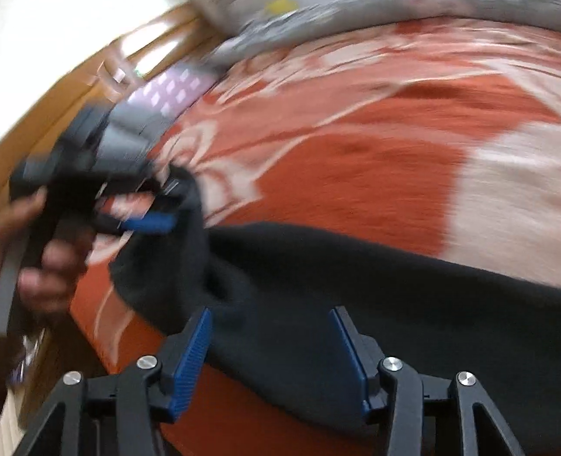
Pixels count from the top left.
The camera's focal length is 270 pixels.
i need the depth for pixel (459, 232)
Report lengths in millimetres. I'd estimate 181 mm.
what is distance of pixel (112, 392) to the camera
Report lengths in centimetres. Roughly 5.9 cm.
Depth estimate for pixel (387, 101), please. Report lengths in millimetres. Somewhere near 353 mm.
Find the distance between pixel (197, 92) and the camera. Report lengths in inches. 42.1 in, roughly.
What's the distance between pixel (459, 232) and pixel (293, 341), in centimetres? Roughly 15.7 cm.
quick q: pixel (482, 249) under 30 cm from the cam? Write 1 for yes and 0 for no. 1
